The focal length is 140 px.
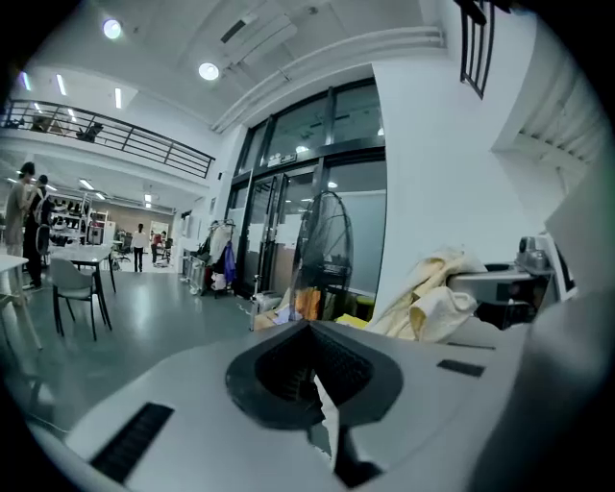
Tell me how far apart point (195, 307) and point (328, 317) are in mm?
2075

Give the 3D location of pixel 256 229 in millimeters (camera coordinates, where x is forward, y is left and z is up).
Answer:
(2725, 973, 397)

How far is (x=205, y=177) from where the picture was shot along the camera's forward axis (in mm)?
3863

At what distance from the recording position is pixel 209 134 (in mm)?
3600

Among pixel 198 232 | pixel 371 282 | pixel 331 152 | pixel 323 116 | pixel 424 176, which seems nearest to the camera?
pixel 424 176

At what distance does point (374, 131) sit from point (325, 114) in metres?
1.144

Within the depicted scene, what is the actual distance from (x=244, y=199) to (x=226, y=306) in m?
2.397

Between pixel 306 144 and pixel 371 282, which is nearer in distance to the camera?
pixel 371 282

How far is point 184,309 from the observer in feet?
5.735

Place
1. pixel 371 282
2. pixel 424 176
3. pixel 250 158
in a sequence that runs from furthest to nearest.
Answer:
1. pixel 250 158
2. pixel 371 282
3. pixel 424 176

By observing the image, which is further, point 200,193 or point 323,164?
point 200,193

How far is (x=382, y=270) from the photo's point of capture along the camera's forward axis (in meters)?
1.214

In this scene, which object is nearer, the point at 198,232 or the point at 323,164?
the point at 323,164

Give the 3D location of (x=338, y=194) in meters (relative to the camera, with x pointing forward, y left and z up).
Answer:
(1.889, -0.446, 0.754)

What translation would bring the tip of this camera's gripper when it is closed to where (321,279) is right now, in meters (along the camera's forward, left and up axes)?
(0.640, -0.072, -0.103)

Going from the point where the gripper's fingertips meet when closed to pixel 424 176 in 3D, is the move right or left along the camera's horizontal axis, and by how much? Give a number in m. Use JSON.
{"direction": "right", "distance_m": 1.094}

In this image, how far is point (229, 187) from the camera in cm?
344.7

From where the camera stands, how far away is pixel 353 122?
190.2 cm

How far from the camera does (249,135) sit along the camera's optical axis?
3494 mm

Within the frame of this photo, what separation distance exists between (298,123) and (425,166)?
281.1 centimetres

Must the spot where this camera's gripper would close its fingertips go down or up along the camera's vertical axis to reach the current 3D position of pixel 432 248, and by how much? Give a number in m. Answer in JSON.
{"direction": "up", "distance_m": 0.063}

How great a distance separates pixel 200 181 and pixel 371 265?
491.6cm

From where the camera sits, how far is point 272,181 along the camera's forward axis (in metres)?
2.510

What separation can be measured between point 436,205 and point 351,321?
50.87 inches

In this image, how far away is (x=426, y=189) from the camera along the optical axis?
1043 mm

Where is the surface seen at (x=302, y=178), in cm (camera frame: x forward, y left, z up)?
(225.4, 6.5, 118.0)

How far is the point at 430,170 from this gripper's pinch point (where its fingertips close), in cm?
167.1
